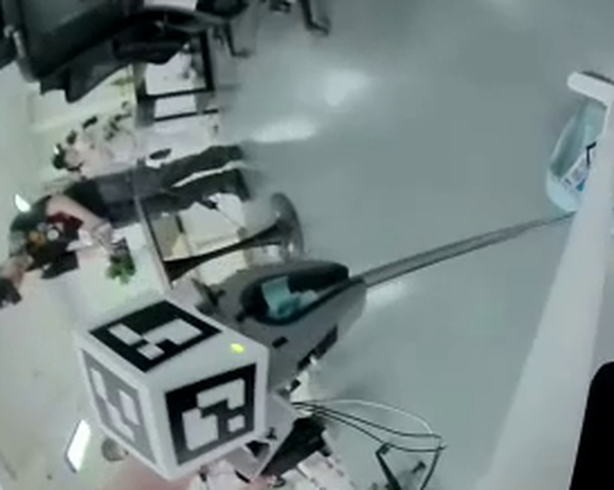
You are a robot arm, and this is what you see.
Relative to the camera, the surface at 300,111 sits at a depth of 171cm.
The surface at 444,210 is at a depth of 105cm.
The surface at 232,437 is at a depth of 19cm.
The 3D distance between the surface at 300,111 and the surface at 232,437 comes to 168cm.
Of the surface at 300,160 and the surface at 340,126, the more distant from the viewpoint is the surface at 300,160.
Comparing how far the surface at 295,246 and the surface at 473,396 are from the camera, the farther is the surface at 295,246.
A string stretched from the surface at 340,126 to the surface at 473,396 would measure 119cm.
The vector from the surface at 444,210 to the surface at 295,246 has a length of 114cm.
